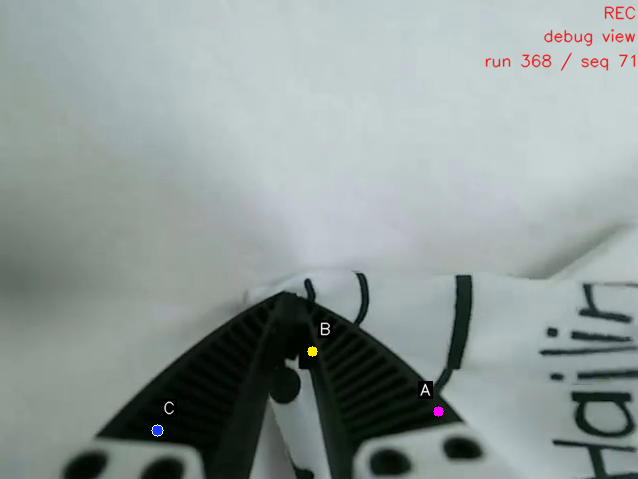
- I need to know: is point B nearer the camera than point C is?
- No
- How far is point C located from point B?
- Somewhere around 3.8 cm.
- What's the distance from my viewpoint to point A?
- Its depth is about 8.8 cm.
